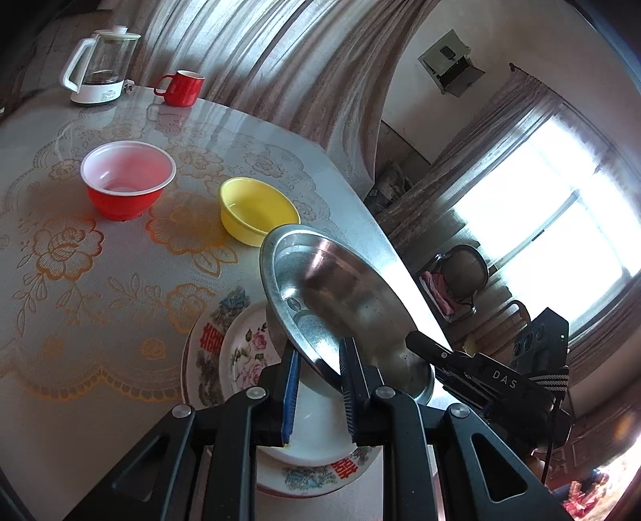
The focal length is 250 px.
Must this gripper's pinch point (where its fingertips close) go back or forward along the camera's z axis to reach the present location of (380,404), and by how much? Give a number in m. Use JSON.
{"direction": "back", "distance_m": 0.058}

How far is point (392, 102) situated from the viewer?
5.896 ft

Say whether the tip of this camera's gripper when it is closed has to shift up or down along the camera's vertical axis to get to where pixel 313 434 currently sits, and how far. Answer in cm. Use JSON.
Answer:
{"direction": "down", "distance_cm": 10.2}

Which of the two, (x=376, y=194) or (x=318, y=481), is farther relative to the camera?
(x=376, y=194)

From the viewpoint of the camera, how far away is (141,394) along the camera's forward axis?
0.135 m

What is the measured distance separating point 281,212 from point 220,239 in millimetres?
102

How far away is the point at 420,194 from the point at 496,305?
1275 millimetres

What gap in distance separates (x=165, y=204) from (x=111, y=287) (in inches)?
5.33

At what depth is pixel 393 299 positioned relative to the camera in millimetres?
250

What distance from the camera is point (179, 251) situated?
233 mm

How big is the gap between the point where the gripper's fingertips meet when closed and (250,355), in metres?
0.090

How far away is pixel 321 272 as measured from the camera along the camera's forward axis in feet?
0.792

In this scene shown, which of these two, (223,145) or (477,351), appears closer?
(223,145)

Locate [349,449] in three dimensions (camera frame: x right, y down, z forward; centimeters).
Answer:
(2.6, 14.1, 16.8)

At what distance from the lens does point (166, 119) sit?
361 mm

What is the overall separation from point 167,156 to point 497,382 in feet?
1.286

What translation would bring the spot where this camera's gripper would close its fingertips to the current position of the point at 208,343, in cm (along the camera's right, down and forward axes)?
(-7.9, 1.1, 3.0)

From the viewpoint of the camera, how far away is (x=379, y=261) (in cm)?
50.7

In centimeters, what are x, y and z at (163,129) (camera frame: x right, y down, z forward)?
(-29.7, -28.8, 33.6)

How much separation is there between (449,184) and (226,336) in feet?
7.953

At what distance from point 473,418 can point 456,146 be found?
2621mm

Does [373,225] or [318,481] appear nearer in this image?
[318,481]

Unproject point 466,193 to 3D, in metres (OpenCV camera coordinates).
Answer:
(1.412, -0.817, 1.933)

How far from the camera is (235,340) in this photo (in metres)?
0.182

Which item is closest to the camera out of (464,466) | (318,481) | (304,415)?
(464,466)

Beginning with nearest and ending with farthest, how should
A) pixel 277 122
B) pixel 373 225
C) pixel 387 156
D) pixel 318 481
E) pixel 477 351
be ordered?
pixel 318 481 < pixel 373 225 < pixel 277 122 < pixel 477 351 < pixel 387 156

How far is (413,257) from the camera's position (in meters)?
2.363
